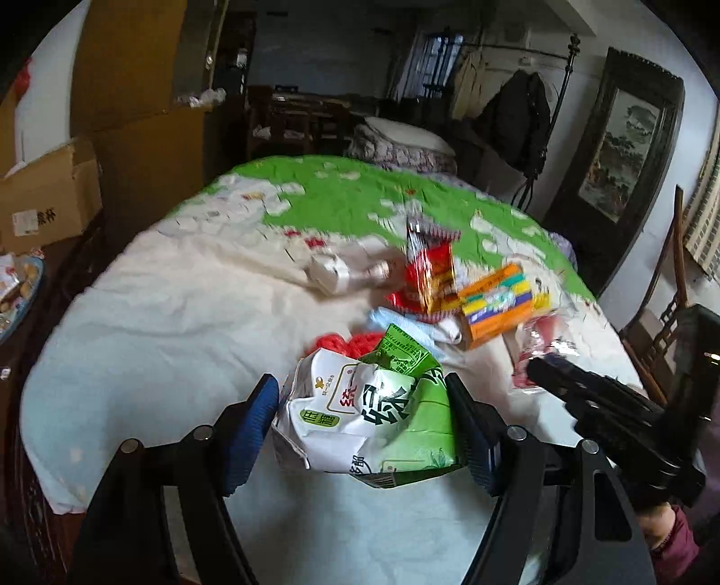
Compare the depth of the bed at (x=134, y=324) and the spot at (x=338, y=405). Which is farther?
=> bed at (x=134, y=324)
